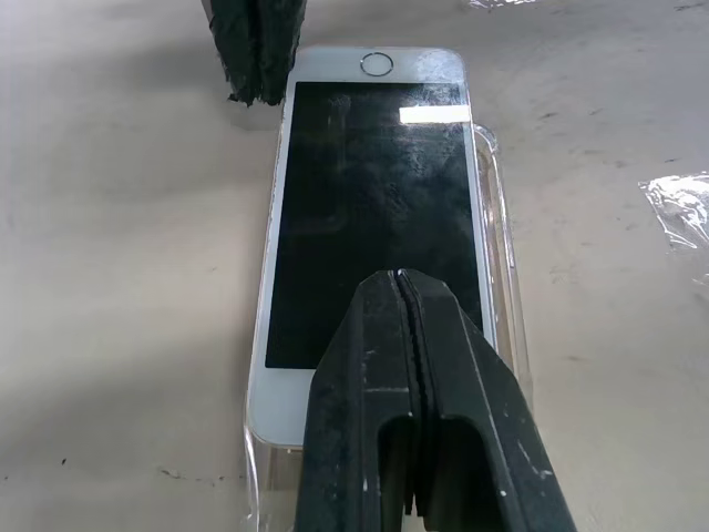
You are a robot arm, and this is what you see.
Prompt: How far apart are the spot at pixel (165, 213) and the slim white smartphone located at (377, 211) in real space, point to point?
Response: The vector from the spot at pixel (165, 213) to the slim white smartphone located at (377, 211) has a length of 6.0 cm.

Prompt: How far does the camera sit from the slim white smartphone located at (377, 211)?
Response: In camera coordinates, the slim white smartphone located at (377, 211) has a depth of 11.2 cm.

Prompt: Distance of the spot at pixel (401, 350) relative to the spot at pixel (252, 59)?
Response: The vector from the spot at pixel (252, 59) to the spot at pixel (401, 350) has a length of 10.5 cm.

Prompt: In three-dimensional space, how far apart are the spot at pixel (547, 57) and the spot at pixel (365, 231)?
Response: From the spot at pixel (547, 57) to the spot at pixel (365, 231) it is 9.6 cm.

